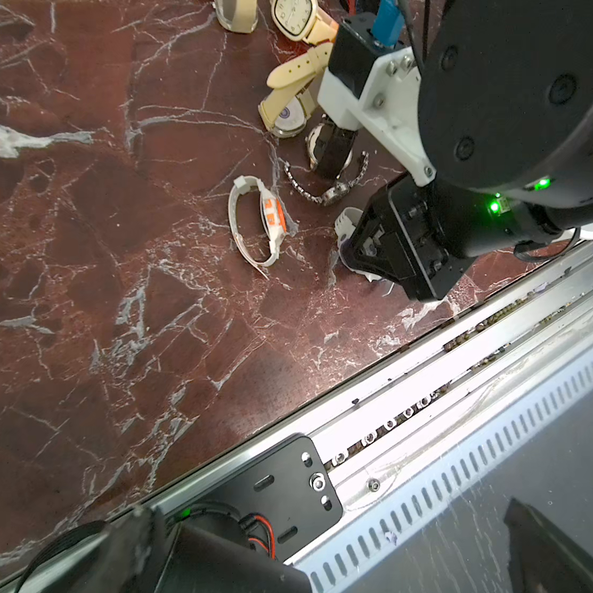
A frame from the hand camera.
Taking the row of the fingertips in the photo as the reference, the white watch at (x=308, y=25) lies above it.
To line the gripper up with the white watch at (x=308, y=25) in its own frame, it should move 2.0 cm left and 15.3 cm up.
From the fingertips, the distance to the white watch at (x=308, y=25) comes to 32.3 cm.
